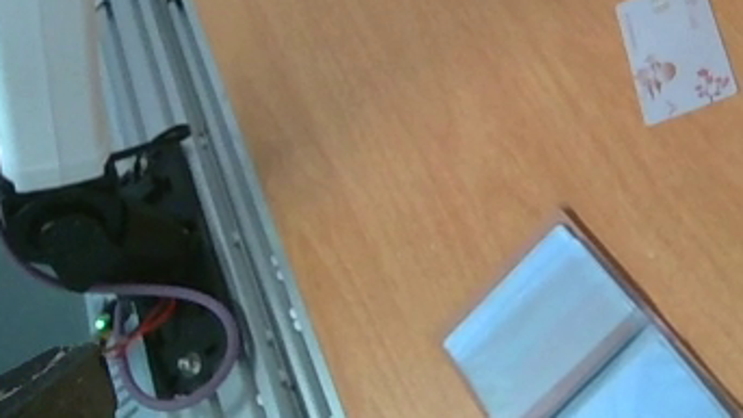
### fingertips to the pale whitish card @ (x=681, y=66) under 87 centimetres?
yes

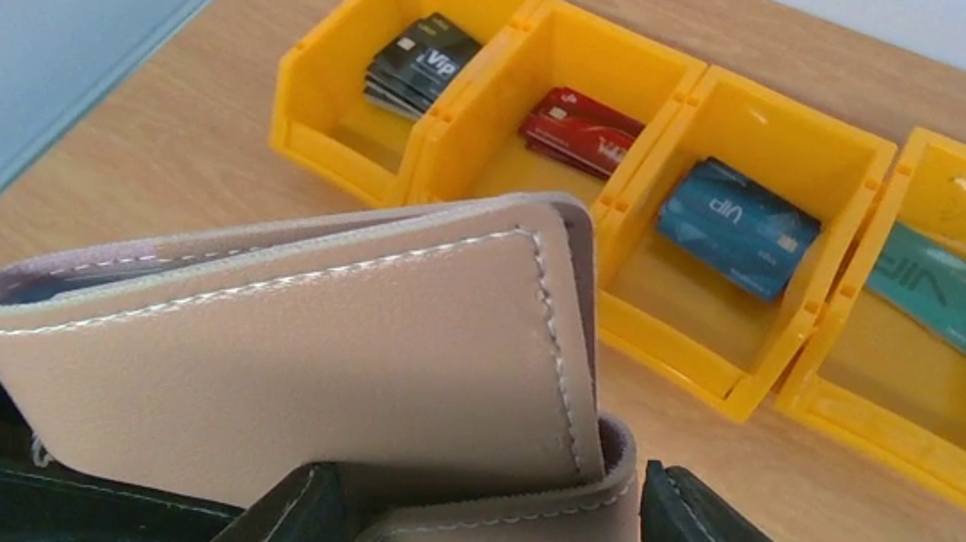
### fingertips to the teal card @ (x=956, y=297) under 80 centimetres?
yes

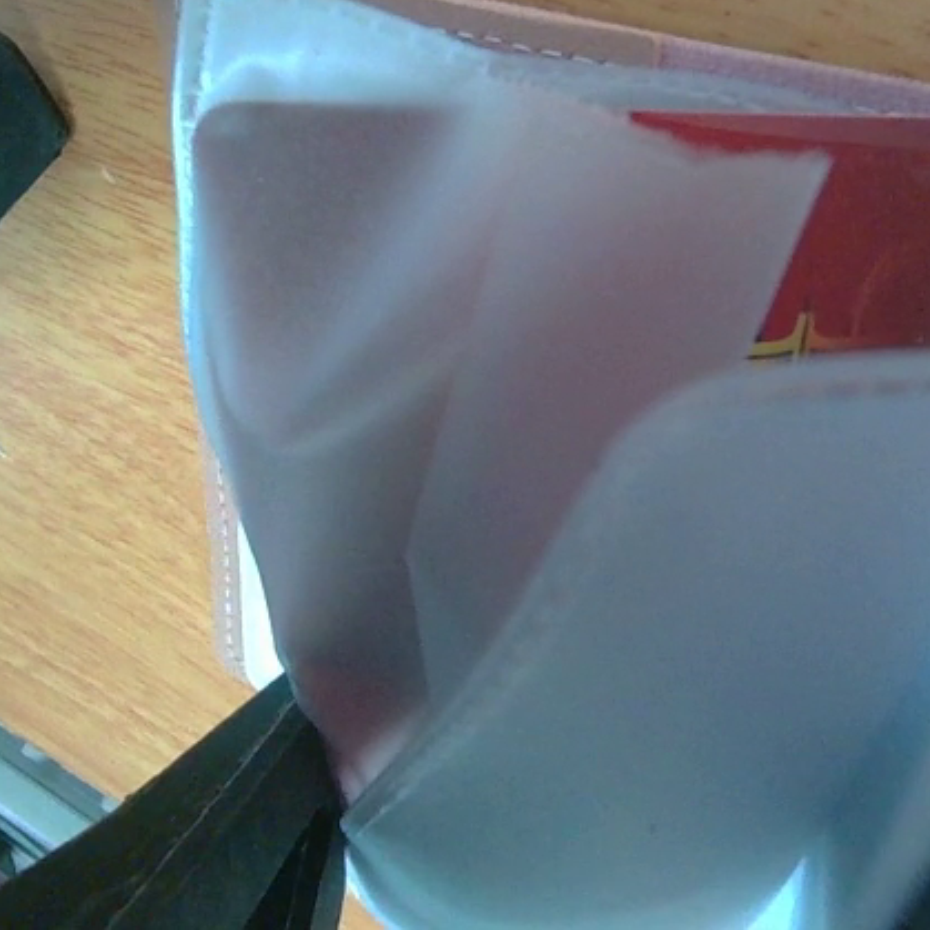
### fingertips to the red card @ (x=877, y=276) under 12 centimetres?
yes

